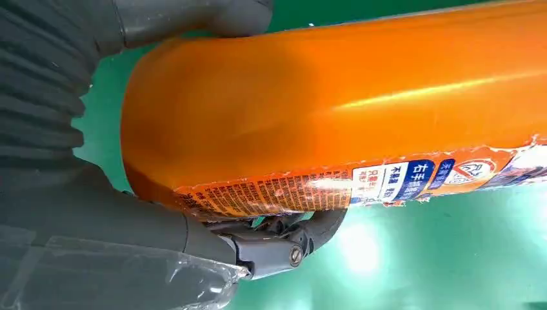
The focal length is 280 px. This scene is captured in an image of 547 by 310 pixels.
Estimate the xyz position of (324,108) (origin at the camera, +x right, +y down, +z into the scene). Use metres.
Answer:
(0.015, -0.015, 0.086)

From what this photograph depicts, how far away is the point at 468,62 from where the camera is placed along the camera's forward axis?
8.2 centimetres

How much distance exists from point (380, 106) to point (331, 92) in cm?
1.5

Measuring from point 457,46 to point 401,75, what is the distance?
0.019 metres

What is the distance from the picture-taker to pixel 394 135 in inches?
3.49

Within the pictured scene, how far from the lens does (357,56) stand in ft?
0.287

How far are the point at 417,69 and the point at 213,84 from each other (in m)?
0.063

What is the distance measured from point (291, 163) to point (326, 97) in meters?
0.024

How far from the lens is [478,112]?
0.085 metres

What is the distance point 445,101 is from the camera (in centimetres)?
8.4

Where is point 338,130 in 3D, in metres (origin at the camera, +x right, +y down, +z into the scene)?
(0.020, -0.008, 0.088)

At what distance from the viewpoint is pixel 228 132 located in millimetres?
90

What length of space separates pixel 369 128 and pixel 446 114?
2.4 centimetres

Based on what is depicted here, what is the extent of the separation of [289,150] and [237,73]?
0.030 metres

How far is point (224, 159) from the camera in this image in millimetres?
92

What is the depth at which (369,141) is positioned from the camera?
3.52 inches

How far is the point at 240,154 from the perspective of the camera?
9.2 cm

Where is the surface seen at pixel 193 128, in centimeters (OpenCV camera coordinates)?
(-2.6, -0.9, 9.0)
